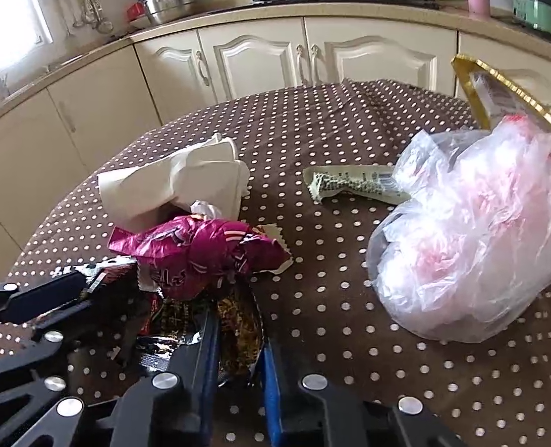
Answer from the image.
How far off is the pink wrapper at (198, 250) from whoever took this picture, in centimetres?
Depth: 12.1 centimetres.

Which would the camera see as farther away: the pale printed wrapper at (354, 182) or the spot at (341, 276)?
That's the pale printed wrapper at (354, 182).

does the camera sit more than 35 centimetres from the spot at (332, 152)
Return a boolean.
false

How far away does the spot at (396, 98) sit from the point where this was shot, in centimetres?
The spot at (396, 98) sits about 30.9 centimetres away.

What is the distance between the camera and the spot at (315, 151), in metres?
The camera is 0.251 metres from the spot at (315, 151).

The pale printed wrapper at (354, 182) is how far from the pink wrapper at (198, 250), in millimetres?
121 millimetres or so.

